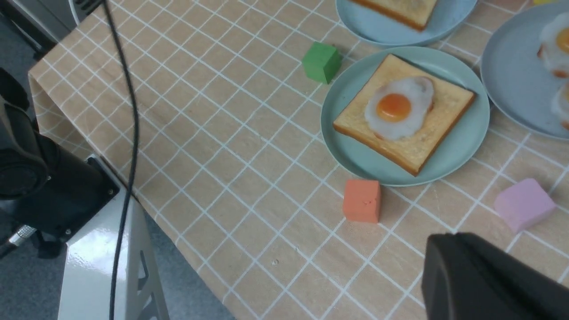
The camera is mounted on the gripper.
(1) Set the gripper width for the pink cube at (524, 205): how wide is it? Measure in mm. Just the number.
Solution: 44
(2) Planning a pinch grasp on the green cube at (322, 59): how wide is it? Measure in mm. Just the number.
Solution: 46
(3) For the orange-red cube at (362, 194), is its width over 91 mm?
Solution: no
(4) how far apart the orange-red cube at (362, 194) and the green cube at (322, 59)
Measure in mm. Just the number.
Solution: 192
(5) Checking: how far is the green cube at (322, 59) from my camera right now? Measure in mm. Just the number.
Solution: 512
